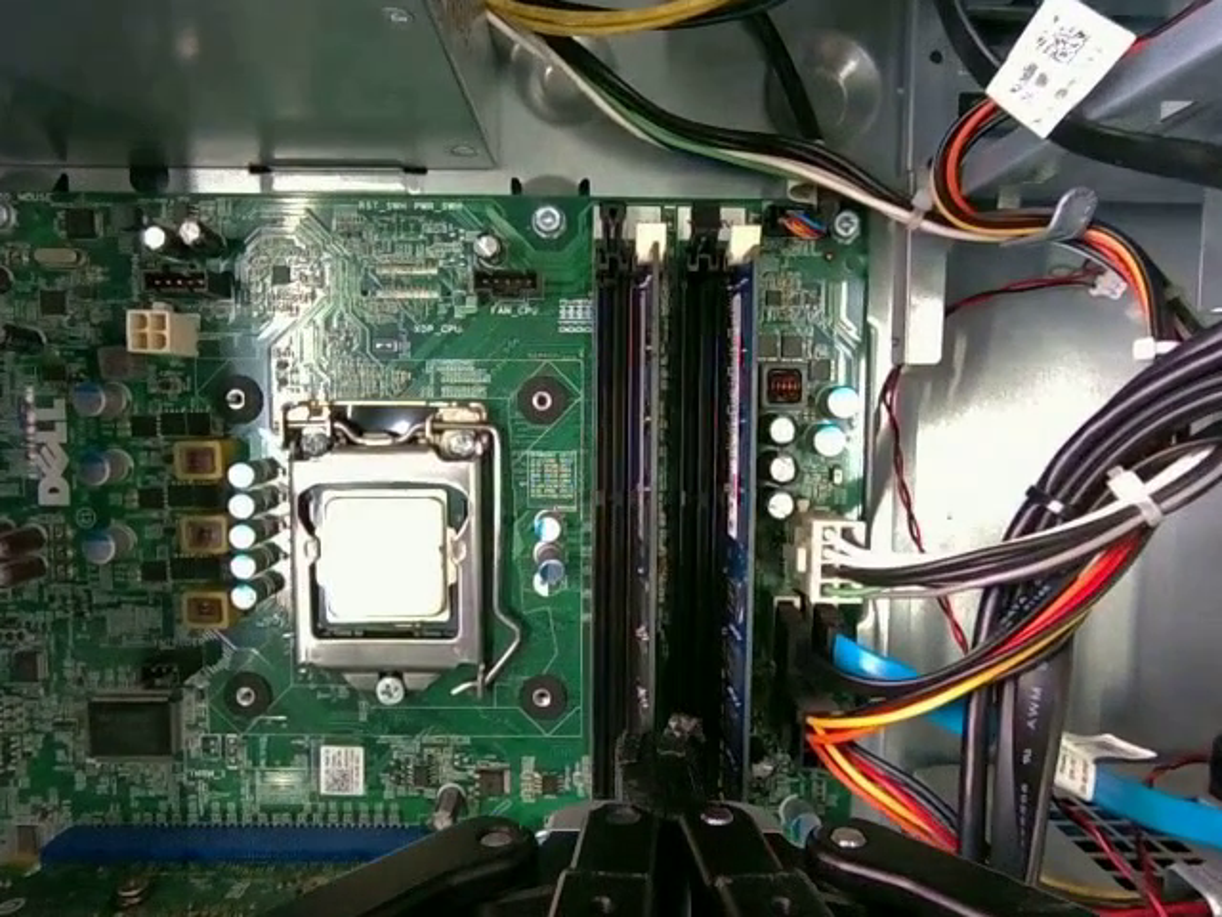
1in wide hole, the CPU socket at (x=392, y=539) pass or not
No
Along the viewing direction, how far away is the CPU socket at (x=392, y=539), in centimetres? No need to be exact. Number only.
18
